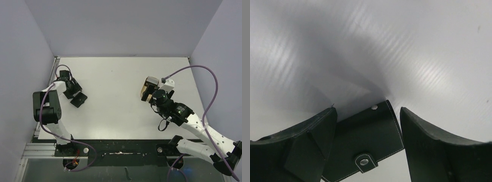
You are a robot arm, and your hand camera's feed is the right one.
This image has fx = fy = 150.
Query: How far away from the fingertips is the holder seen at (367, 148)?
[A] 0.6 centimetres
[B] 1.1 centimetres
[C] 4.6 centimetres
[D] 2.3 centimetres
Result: [C] 4.6 centimetres
